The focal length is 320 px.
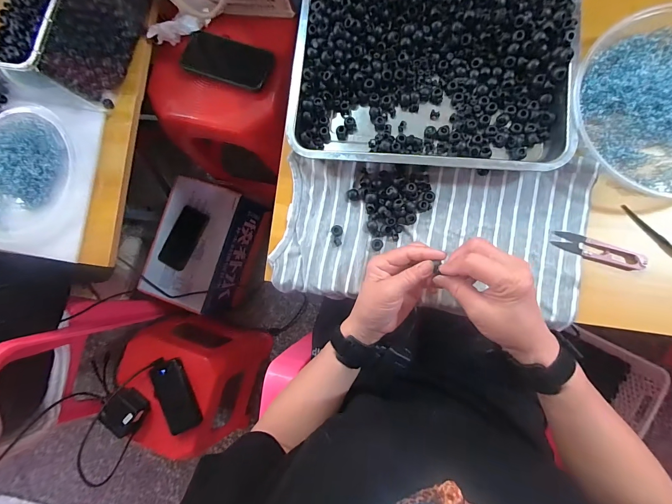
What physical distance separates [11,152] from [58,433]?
3.184ft

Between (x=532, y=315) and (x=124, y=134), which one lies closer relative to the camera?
(x=532, y=315)

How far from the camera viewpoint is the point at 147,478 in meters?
1.01

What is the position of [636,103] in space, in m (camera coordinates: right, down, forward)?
(0.361, -0.179, 0.385)

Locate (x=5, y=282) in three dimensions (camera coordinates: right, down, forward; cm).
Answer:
(-66.4, 6.1, 64.2)

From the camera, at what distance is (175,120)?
615 mm

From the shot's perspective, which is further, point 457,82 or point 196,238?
point 196,238

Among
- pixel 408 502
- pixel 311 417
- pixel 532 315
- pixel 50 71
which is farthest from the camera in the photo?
pixel 50 71

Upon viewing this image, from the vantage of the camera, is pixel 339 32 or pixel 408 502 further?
pixel 339 32

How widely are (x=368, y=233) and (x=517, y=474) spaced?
1.149 ft

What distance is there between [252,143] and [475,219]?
17.04 inches

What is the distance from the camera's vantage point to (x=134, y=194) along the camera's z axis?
100.7cm

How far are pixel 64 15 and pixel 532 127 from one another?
0.73m

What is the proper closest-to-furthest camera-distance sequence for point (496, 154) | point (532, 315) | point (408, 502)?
point (408, 502), point (532, 315), point (496, 154)

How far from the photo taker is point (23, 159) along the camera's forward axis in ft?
1.74

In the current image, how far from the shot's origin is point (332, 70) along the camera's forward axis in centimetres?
42.6

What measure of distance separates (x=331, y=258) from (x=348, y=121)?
188 millimetres

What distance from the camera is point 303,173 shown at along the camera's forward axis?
0.45 m

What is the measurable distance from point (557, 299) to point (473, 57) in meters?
0.33

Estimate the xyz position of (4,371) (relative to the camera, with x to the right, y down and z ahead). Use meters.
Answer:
(-0.616, 0.223, 0.592)

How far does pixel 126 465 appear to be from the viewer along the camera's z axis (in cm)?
100.8

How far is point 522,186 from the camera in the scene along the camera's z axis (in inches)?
16.09

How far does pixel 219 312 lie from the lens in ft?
3.02
